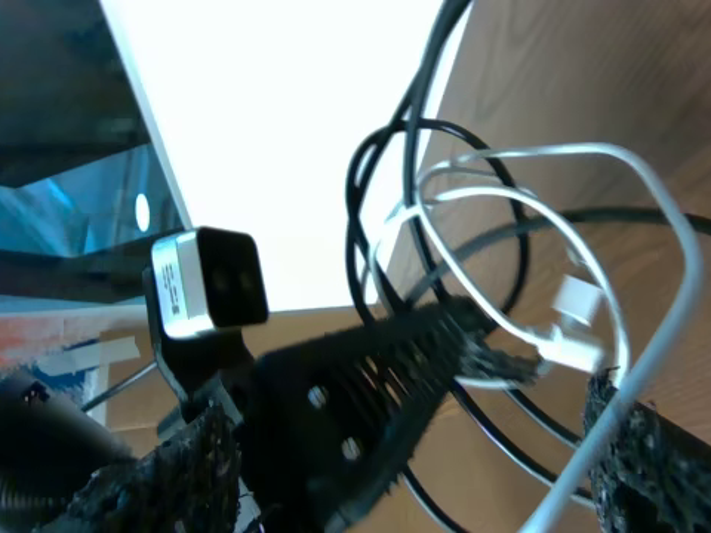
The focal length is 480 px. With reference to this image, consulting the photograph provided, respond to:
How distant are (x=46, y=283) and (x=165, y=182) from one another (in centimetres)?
49.4

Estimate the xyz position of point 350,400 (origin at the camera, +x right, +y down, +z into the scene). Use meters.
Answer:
(-0.001, 0.046, 0.167)

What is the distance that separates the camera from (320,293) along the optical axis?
1.084m

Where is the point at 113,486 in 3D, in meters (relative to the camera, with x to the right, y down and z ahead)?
(-0.033, 0.030, 0.068)

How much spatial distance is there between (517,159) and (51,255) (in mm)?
921

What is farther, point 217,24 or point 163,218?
point 163,218

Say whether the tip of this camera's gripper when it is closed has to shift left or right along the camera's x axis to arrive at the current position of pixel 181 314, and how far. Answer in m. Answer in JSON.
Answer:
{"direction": "left", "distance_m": 0.072}

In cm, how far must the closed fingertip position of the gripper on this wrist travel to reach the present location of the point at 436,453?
67.6

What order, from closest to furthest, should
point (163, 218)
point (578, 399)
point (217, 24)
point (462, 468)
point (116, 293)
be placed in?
point (578, 399)
point (217, 24)
point (462, 468)
point (163, 218)
point (116, 293)

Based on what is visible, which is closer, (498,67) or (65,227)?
(498,67)

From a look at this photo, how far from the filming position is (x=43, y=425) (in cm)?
18.8

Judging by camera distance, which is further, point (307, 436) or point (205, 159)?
point (205, 159)

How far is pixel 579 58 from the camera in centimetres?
31.9

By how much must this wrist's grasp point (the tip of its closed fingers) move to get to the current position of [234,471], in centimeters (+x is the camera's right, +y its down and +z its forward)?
(-3.2, 0.9, 0.9)

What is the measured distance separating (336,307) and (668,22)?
963mm

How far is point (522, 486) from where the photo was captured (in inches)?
17.47

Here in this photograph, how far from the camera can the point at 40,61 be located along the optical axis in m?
1.403

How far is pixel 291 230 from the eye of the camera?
0.845 metres

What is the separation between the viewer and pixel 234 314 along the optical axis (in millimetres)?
198

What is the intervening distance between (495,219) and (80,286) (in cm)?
97.6

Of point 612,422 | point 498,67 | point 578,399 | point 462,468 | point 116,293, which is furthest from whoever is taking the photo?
point 116,293

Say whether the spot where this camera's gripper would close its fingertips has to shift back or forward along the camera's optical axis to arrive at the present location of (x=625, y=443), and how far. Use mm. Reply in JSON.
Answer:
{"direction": "back", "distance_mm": 24}

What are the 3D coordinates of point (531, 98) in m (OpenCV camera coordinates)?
(0.146, -0.140, 0.387)

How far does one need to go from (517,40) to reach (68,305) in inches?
42.21

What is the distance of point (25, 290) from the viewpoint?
1.069 m

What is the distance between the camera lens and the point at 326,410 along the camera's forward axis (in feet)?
0.546

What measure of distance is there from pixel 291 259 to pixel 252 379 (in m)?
0.772
